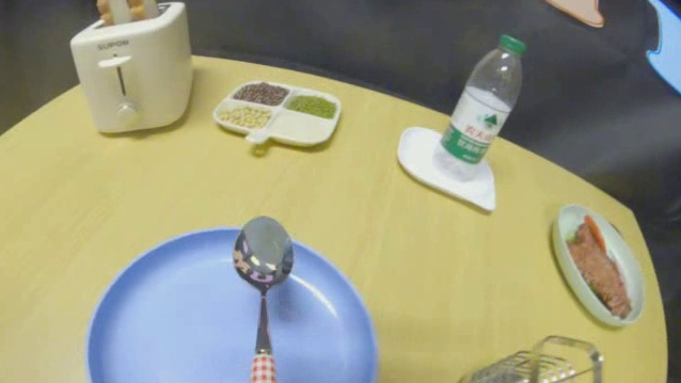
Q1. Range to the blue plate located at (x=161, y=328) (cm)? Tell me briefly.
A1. I'd say 21.3 cm.

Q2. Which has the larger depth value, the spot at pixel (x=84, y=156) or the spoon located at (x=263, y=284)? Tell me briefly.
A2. The spot at pixel (x=84, y=156), I'd say.

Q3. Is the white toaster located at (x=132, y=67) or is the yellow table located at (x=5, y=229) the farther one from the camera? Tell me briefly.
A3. Farther: the white toaster

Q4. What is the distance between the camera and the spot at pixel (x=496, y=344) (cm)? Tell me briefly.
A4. Maybe 28.0 cm.

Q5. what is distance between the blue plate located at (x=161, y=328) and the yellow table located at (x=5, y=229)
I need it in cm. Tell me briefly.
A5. Around 24.4 cm, point to point.

